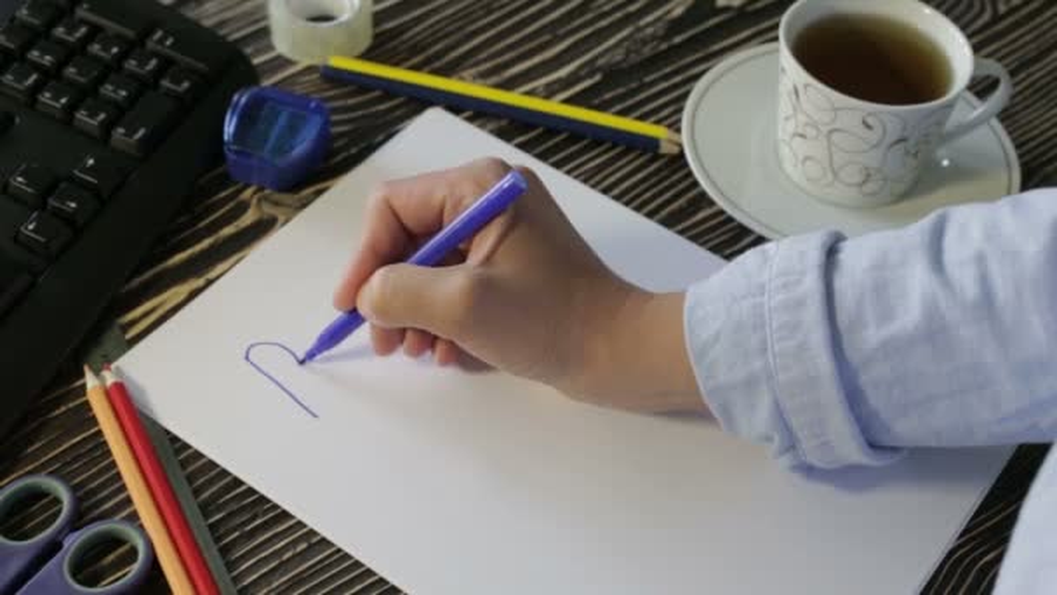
Teleop here, how wide is the shirt cuff at <777, 355> so I can set the jaws? A rough figure will do. Say it as you would aloud.
Answer:
Six centimetres.
Tell me the width of the blue marker pen at <433, 253> in the real world. A rough figure will do. Say it as you would aloud.
Answer:
One centimetre.
How much does the colored pencil at <501, 105> measure along its longest side? A rough figure will do. Say it as you would aloud.
Answer:
Seventeen centimetres.
distance camera the white saucer at <783, 204>
A rough figure will do. Say it as you would aloud.
Answer:
Seventy-nine centimetres.
What's the span of the keyboard key at <183, 51> along its longest direction? A rough figure will do. Say it as you would aloud.
Answer:
Three centimetres.
At what distance from the camera does the keyboard key at <183, 51> appear? A rough figure will do. Say it as you would aloud.
Answer:
Seventy-eight centimetres.
Quick check: width of the blue pencil sharpener at <275, 136>? A rough figure will do. Say it as you would aloud.
Answer:
Five centimetres.
